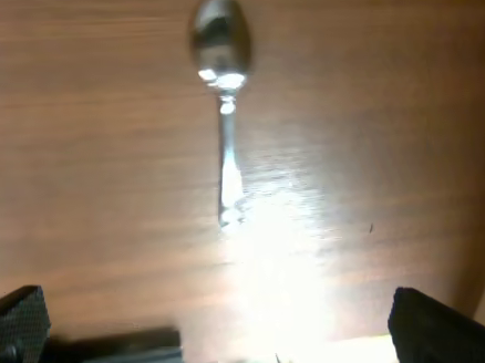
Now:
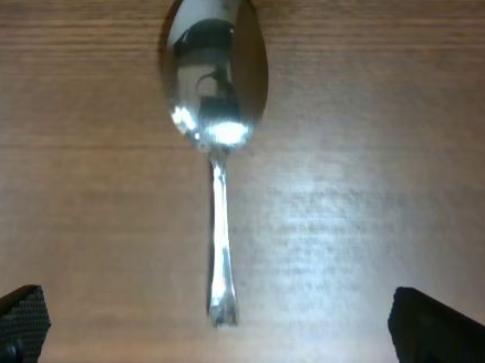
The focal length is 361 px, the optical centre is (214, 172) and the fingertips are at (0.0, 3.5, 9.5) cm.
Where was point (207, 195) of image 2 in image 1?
[215, 126]
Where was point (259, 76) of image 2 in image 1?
[246, 47]
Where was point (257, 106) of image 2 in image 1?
[248, 64]
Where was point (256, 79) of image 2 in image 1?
[244, 49]
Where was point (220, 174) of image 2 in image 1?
[229, 109]
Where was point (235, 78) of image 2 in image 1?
[233, 50]
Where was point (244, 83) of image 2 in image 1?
[239, 51]
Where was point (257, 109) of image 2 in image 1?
[248, 65]
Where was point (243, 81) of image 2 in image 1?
[238, 50]
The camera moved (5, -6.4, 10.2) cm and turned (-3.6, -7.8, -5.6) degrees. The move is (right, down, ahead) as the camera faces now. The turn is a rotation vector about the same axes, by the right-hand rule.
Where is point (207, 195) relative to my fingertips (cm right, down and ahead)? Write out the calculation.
In image 1: (215, 126)
Lens distortion: small
With the camera's turn undone = (215, 126) rotated by (3.6, 7.8, 5.6) degrees = (270, 105)
Shift in y = 105 − 195 = -90 px
Pixels from centre = 105 − 172 = -67 px
Depth = (focal length × move down − pixels from centre × move ahead) / shift = (361 × (-6.4) − (-67) × 10.2) / (-90) = (-2310.4 − (-683.4)) / (-90) = -1627 / (-90) = 18.1 cm
Right of the camera = (x − centre x) × depth / focal length = (207 − 214) × 18.1 / 361 = -0.4 cm
Down from the camera = (y − centre y) × depth / focal length = (195 − 172) × 18.1 / 361 = 1.2 cm
Offset = (right, down, depth) − fingertips = (-0.4, 1.2, 18.1) − (0.0, 3.5, 9.5) = (-0.4, -2.3, 8.6) cm
Would closing now pinch that exact spot? no
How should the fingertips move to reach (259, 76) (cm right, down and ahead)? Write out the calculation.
In image 1: (246, 47)
Lens distortion: small
With the camera's turn undone = (246, 47) rotated by (3.6, 7.8, 5.6) degrees = (312, 24)
Shift in x = 312 − 259 = 53 px
Pixels from centre = 312 − 214 = 98 px
Depth = (focal length × move right − pixels from centre × move ahead) / shift = (361 × 5 − 98 × 10.2) / 53 = (1805 − 999.6) / 53 = 805.4 / 53 = 15.2 cm
Right of the camera = (x − centre x) × depth / focal length = (259 − 214) × 15.2 / 361 = 1.9 cm
Down from the camera = (y − centre y) × depth / focal length = (76 − 172) × 15.2 / 361 = -4.0 cm
Offset = (right, down, depth) − fingertips = (1.9, -4.0, 15.2) − (0.0, 3.5, 9.5) = (1.9, -7.5, 5.7) cm
Would closing now pinch that exact spot? no
